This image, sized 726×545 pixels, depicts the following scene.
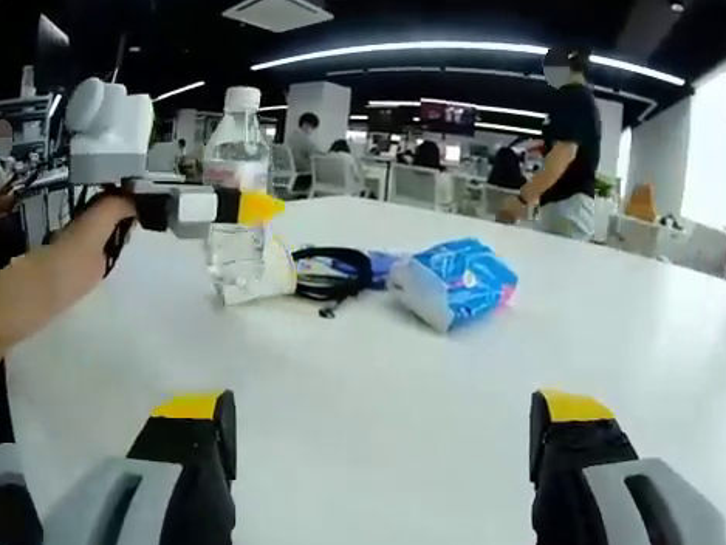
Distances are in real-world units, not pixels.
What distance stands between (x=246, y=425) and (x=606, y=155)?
19.333 ft

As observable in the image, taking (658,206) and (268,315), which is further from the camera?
(658,206)

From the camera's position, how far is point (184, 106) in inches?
194.86

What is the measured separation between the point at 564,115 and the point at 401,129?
3372 mm

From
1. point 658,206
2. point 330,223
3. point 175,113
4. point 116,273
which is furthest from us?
point 175,113

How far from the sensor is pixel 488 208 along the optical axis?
270.8 cm

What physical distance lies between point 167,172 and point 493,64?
15.939 ft

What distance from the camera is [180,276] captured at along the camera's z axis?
1.400 feet

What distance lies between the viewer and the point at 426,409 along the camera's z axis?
0.234 m

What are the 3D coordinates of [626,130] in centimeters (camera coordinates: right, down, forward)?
(433.9, -226.3, 372.2)

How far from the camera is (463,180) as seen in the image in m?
3.158

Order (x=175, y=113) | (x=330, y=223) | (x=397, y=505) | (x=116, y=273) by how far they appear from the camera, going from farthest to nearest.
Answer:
(x=175, y=113) > (x=330, y=223) > (x=116, y=273) > (x=397, y=505)

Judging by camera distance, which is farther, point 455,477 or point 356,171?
point 356,171

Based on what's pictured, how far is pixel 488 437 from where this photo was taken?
0.667 feet

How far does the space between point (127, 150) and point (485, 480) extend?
0.322 meters

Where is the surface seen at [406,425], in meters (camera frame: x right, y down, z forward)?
(0.030, 0.111, 0.218)

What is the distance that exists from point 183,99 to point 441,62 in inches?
187.58

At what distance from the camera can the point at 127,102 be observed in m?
0.166

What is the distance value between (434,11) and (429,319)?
4.333 metres

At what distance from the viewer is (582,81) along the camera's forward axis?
1.037 metres

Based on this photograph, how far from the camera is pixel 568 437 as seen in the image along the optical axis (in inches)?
2.80

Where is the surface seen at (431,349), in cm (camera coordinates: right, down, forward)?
(6.7, 7.7, 31.7)

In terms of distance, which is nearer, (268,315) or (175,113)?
(268,315)
